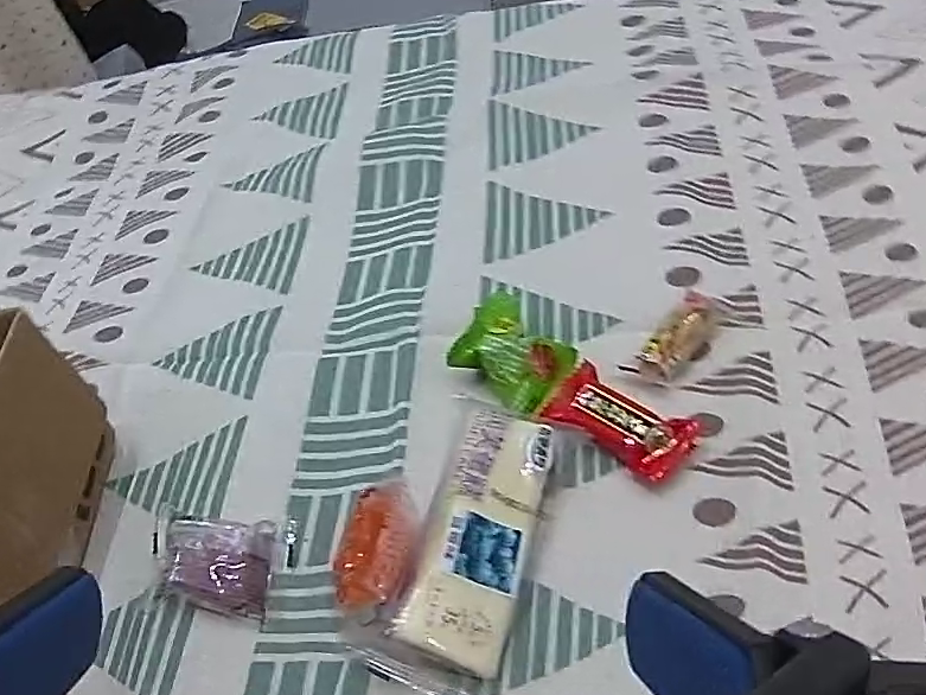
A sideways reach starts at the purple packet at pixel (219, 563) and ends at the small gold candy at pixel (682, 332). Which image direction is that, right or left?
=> right
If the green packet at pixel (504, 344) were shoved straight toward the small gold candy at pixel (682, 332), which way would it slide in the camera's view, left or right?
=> right
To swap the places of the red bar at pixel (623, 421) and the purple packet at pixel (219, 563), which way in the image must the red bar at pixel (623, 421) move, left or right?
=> left
